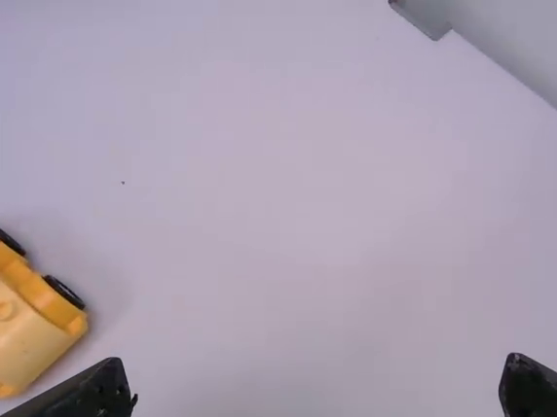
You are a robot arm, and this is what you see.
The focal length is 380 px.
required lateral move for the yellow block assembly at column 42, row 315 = left
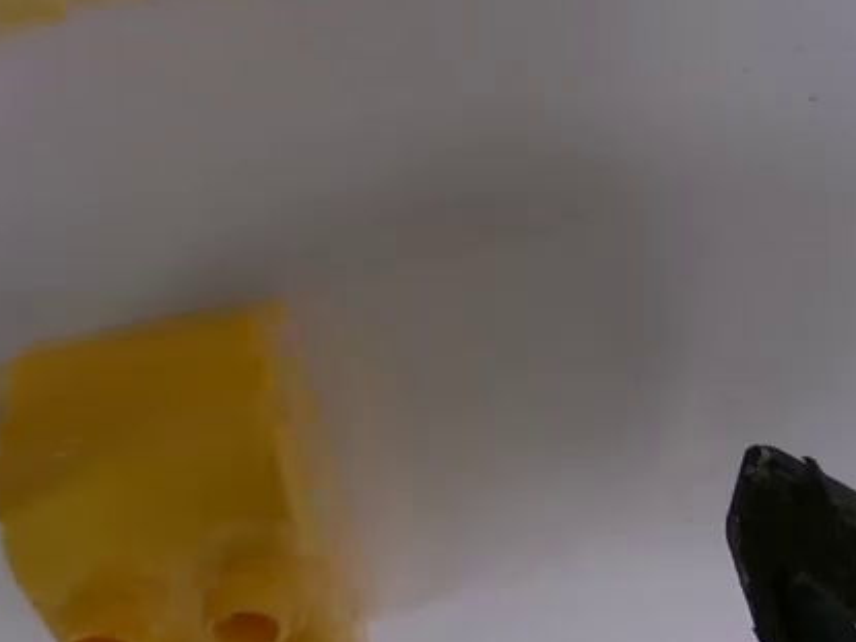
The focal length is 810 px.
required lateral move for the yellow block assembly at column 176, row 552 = left
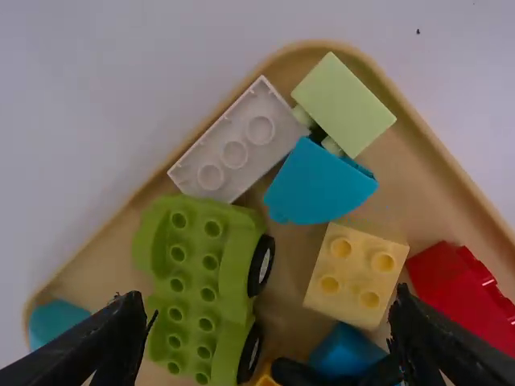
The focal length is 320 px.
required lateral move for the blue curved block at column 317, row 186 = right
